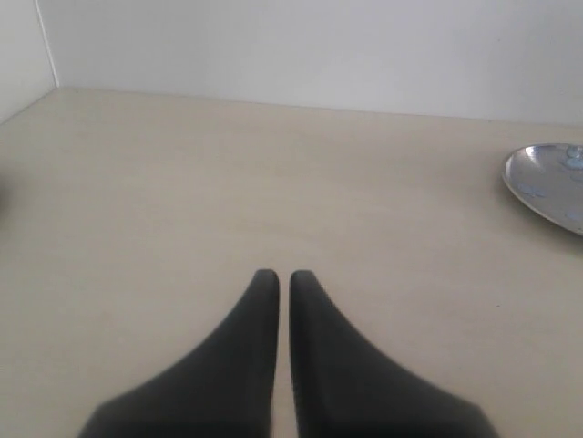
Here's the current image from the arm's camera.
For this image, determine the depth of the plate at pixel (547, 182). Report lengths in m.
0.509 m
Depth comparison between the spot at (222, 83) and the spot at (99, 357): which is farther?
the spot at (222, 83)
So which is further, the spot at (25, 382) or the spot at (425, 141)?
the spot at (425, 141)
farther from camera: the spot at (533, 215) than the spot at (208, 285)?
yep
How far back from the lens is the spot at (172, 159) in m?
0.541 m
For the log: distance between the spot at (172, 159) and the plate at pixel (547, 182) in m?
0.432 m
